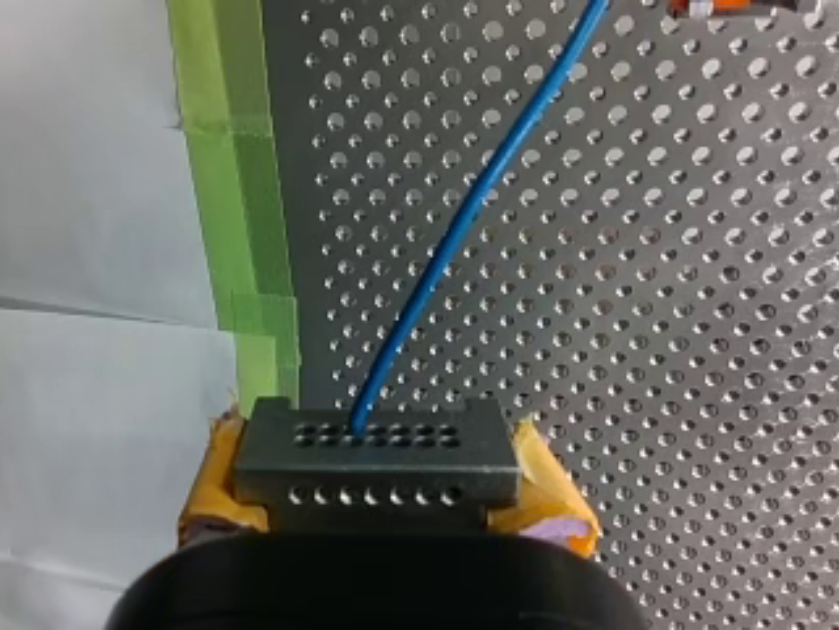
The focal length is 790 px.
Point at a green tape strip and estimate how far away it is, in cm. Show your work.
Location: (258, 269)
Edge pixels: (199, 205), (280, 196)
Span in pixels = √((280 - 199)² + (205 - 196)²) = 81 px
Physical span ≈ 4.8 cm
Distance from the camera = focal length × physical span / span in pixels = 790 × 4.8 / 81 = 46.8 cm
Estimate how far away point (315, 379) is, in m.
0.483
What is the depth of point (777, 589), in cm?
48.0
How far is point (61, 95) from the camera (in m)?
0.439
